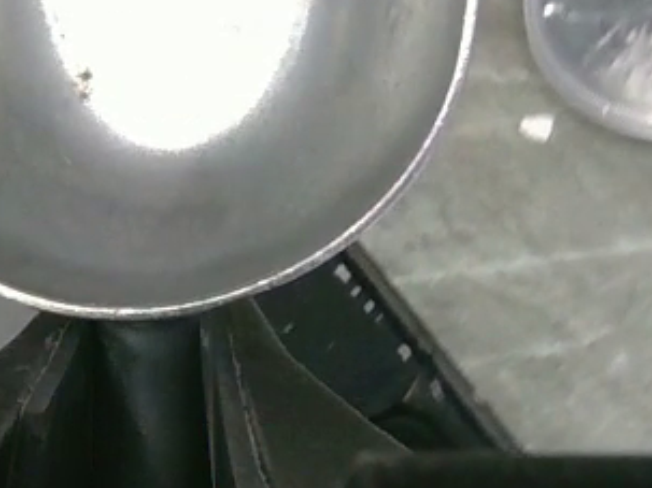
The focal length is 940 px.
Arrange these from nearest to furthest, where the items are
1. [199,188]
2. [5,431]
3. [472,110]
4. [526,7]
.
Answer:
[5,431] → [199,188] → [526,7] → [472,110]

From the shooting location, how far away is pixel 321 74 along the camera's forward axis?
0.137 m

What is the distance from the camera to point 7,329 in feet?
1.237

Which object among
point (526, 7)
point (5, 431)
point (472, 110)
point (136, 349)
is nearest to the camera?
point (5, 431)

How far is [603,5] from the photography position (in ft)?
0.951

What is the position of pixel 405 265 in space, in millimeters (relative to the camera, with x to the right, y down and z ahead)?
(27, 7, 339)

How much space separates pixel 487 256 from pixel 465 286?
14mm

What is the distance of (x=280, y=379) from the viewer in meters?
0.100

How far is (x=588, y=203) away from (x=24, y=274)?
23.8 centimetres

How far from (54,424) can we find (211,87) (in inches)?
2.68

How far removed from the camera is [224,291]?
0.116 m

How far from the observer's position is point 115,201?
0.136 meters

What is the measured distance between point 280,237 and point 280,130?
0.023 meters

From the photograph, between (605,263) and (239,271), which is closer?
(239,271)

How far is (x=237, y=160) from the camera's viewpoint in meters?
0.140

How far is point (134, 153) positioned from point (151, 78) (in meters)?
0.012

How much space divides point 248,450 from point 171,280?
1.76 inches

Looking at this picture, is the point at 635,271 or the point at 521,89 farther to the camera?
the point at 635,271

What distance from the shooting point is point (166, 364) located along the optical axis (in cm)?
11.9

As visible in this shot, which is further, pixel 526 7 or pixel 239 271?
pixel 526 7

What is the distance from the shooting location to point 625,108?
0.994 feet

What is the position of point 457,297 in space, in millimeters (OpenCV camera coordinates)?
(45, 18, 342)

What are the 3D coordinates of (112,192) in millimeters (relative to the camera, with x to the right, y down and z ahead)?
(-32, -8, 137)
